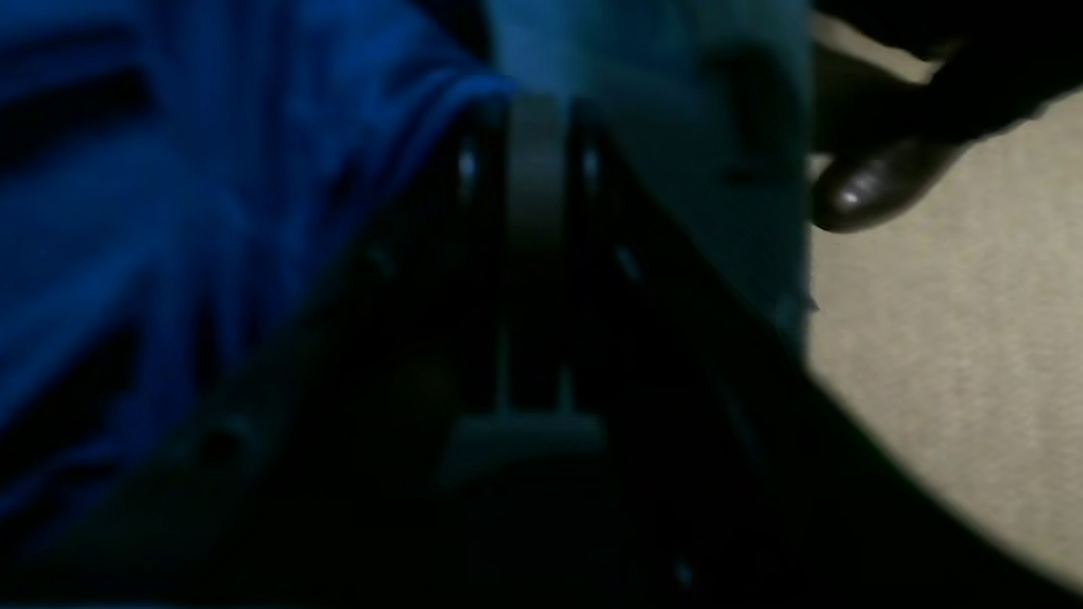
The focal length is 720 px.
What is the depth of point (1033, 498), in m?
0.841
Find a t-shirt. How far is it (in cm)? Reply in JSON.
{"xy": [8, 135], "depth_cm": 19.8}
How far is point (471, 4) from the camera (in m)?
0.202
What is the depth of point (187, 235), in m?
0.190
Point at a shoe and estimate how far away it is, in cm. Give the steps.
Position in the image: (880, 180)
Endpoints: (885, 145), (901, 214)
Span in pixels = √((901 − 885)² + (214 − 145)²) = 71 px
Physical span ≈ 8.9 cm
Distance = focal length × physical span ÷ span in pixels = 720 × 8.9 ÷ 71 = 90.3 cm
